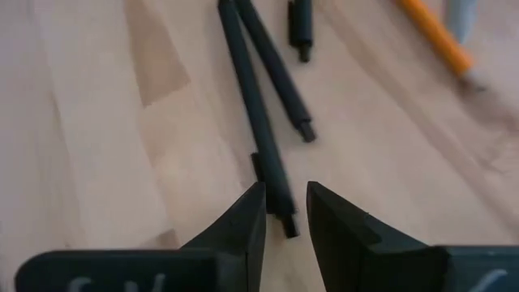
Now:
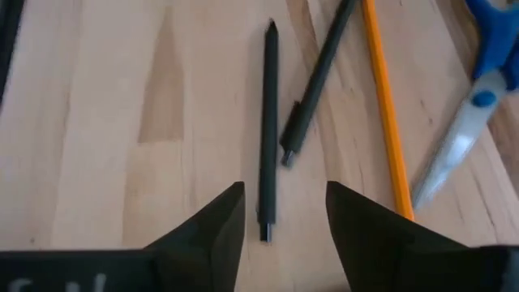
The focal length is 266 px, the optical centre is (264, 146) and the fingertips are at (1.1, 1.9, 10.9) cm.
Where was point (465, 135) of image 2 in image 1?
out of view
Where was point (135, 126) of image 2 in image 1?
[134, 92]
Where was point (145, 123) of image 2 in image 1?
[144, 85]
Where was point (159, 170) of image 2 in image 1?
[178, 122]
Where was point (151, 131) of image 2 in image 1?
[153, 89]
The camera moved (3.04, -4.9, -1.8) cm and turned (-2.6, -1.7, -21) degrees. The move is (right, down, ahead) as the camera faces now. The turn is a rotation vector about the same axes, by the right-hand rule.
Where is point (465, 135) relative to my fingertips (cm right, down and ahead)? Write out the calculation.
Same point in image 1: out of view, so can't triangulate
Depth: about 14.5 cm
Right of the camera = (x - centre x) * depth / focal length = (465 - 264) * 14.5 / 266 = 11.0 cm
Down from the camera = (y - centre y) * depth / focal length = (135 - 146) * 14.5 / 266 = -0.6 cm
From the fingertips = (right, down, depth) - fingertips = (11.0, -0.6, 14.5) - (1.1, 1.9, 10.9) = (9.9, -2.5, 3.6) cm
Between the fingers? no
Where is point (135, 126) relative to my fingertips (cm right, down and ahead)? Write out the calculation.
Same point in image 1: (134, 92)
Lens distortion: small
Corrected for the turn = (134, 92) rotated by (2.6, 1.7, 21) degrees = (172, 38)
Parallax in y = 38 - 126 = -88 px
Pixels from centre = 38 - 146 = -108 px
Depth = (focal length * move down - pixels from centre * move ahead) / parallax = (266 * (-4.9) - (-108) * (-1.8)) / (-88) = (-1303.4 - 194.4) / (-88) = -1497.8 / (-88) = 17.0 cm
Right of the camera = (x - centre x) * depth / focal length = (135 - 264) * 17.0 / 266 = -8.2 cm
Down from the camera = (y - centre y) * depth / focal length = (126 - 146) * 17.0 / 266 = -1.3 cm
From the fingertips = (right, down, depth) - fingertips = (-8.2, -1.3, 17.0) - (1.1, 1.9, 10.9) = (-9.3, -3.2, 6.1) cm
Between the fingers? no
